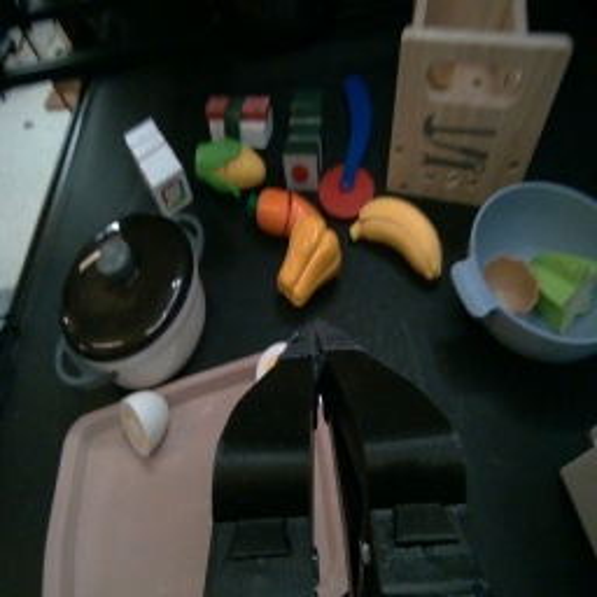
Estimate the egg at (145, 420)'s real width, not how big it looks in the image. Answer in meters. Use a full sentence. A grasp on the egg at (145, 420) requires a jaw opening of about 0.036 meters.
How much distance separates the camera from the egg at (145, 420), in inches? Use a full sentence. Seen from the camera, the egg at (145, 420) lies at a depth of 10.9 inches.
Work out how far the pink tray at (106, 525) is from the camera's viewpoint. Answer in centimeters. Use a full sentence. Seen from the camera, the pink tray at (106, 525) lies at a depth of 27.1 centimeters.
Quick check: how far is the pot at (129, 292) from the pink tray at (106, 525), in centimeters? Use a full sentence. The Euclidean distance from the pot at (129, 292) to the pink tray at (106, 525) measures 13.2 centimeters.
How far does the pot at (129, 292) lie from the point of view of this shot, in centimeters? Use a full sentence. The estimated depth of the pot at (129, 292) from the camera is 28.7 centimeters.
